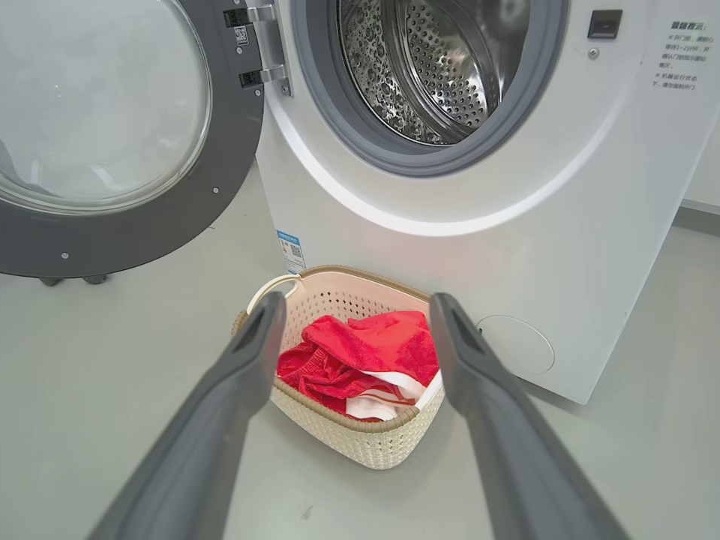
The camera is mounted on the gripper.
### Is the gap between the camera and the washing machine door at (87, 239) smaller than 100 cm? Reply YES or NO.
YES.

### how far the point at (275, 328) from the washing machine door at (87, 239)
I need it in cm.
45.1

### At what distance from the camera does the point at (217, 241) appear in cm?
104.4

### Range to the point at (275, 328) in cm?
9.8

